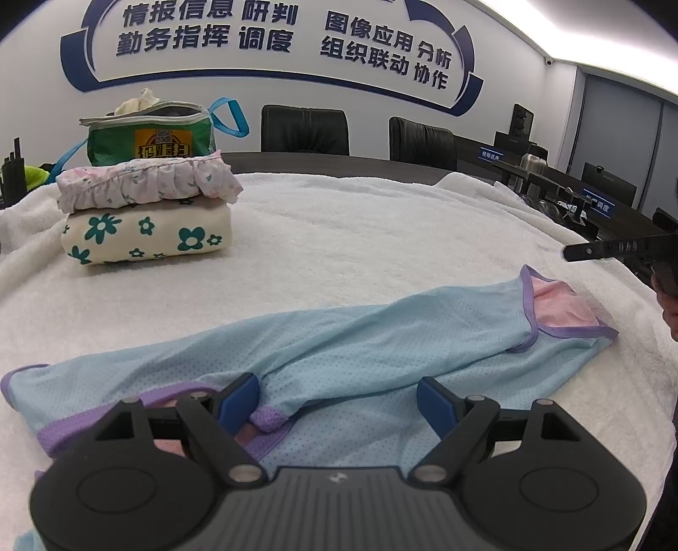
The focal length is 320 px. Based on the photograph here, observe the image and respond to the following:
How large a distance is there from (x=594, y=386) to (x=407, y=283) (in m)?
0.198

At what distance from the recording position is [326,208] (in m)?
0.433

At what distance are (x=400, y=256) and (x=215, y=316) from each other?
8.13 inches

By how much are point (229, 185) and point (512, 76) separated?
13.728 ft

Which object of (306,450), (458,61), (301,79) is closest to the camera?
(306,450)

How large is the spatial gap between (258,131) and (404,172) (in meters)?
1.770

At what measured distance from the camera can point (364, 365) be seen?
158 millimetres

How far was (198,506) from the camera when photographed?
0.047m

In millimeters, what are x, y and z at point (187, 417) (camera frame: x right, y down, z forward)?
(-44, 32, 80)

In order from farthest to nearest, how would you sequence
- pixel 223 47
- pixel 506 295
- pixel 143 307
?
pixel 223 47 → pixel 506 295 → pixel 143 307

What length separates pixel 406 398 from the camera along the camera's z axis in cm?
15.0

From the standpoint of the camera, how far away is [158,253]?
24.1 centimetres

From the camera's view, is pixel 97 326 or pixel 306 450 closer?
pixel 306 450

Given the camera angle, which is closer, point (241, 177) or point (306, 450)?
point (306, 450)

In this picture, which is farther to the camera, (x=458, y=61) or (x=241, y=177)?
(x=458, y=61)

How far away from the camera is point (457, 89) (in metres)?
2.539

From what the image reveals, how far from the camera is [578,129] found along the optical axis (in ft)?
9.244

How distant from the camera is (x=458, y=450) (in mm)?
66

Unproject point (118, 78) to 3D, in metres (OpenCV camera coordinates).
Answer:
(-1.615, -1.676, 1.413)

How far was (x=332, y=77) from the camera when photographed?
2.114 m

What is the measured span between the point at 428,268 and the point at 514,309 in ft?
0.368

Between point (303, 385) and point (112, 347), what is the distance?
13.0 centimetres

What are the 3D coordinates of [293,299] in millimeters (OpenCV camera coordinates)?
(-34, -6, 238)
